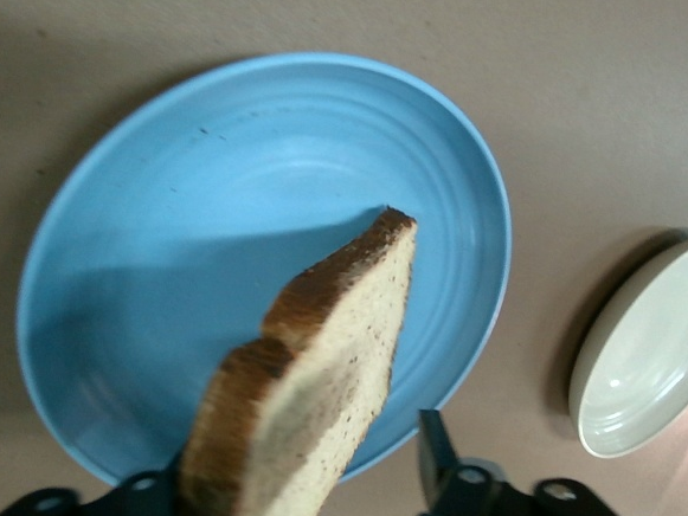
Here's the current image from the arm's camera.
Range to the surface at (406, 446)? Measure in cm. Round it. Depth: 29cm.
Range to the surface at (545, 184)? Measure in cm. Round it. Depth: 25cm.
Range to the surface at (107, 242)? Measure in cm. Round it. Depth: 15cm.
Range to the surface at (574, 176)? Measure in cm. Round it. Depth: 26cm.
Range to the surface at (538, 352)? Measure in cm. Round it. Depth: 31cm.
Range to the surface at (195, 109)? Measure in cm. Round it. Depth: 14cm.
